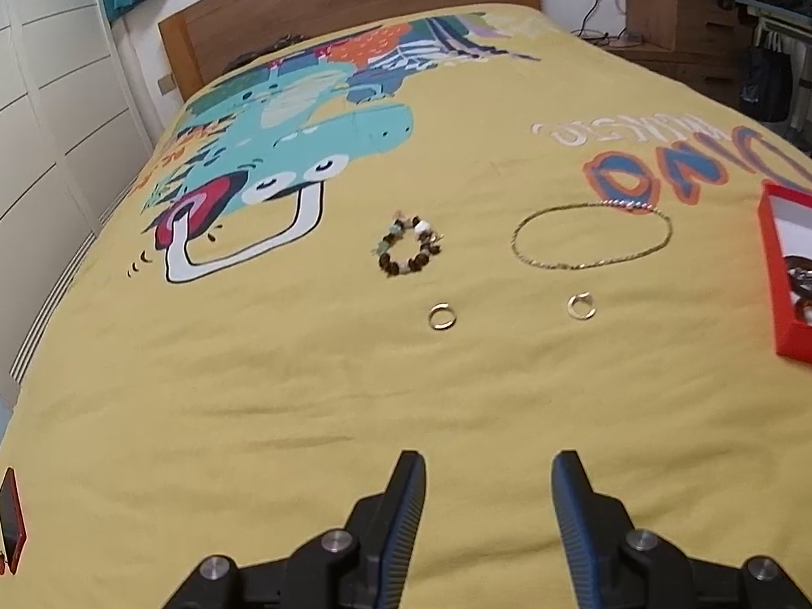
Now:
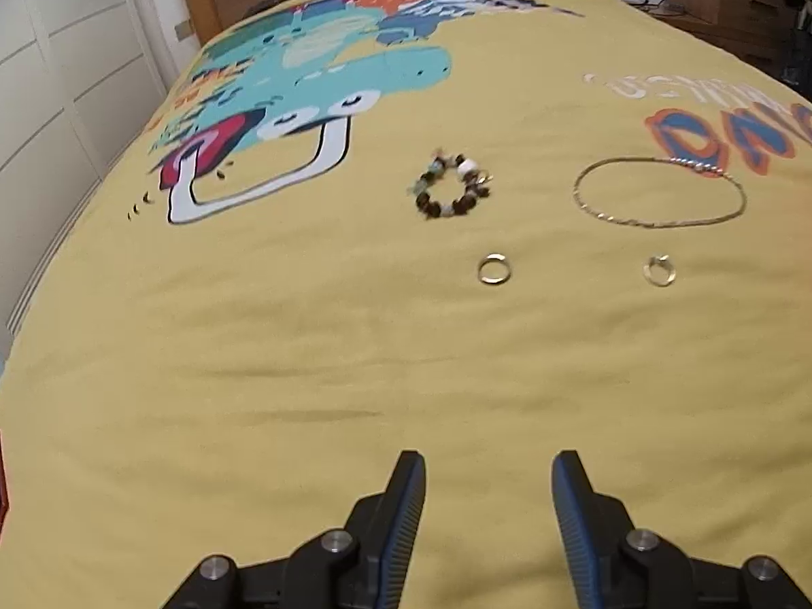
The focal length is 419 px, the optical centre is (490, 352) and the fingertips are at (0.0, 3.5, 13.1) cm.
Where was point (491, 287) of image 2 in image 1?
[440, 331]
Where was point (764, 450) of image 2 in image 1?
[673, 450]
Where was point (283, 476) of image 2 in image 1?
[278, 493]
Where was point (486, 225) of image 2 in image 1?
[436, 279]
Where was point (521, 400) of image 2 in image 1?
[464, 421]
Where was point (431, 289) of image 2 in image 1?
[392, 336]
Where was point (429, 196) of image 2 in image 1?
[389, 257]
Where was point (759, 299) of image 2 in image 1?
[678, 320]
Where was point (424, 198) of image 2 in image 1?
[385, 258]
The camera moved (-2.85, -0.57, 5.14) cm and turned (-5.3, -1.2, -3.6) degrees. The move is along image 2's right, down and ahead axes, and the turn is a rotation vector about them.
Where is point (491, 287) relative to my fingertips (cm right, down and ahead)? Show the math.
Same point in image 1: (440, 331)
Lens distortion: small
Without the rotation = (440, 331) rotated by (5.3, 1.2, 3.6) degrees = (451, 289)
Parallax in x = 451 - 491 = -40 px
Pixels from centre = 451 - 490 = -39 px
Depth = (focal length × move right - pixels from centre × move ahead) / parallax = (419 × (-2.85) - (-39) × 5.14) / (-40) = (-1194.15 - (-200.46)) / (-40) = -993.69 / (-40) = 24.8 cm
Right of the camera = (x - centre x) × depth / focal length = (491 - 490) × 24.8 / 419 = 0.1 cm
Down from the camera = (y - centre y) × depth / focal length = (287 - 352) × 24.8 / 419 = -3.8 cm
Offset = (right, down, depth) - fingertips = (0.1, -3.8, 24.8) - (0.0, 3.5, 13.1) = (0.1, -7.3, 11.7) cm
Between the fingers? no
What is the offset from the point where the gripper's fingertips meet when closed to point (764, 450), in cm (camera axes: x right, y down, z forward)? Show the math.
Same point in image 1: (673, 450)
Lens distortion: too large to triangulate
Depth ≈ 17.6 cm
Right of the camera ≈ 14.0 cm
Down from the camera ≈ 5.0 cm
Offset = (right, down, depth) - fingertips = (14.0, 5.0, 17.6) - (0.0, 3.5, 13.1) = (14.0, 1.5, 4.5) cm
Between the fingers? no
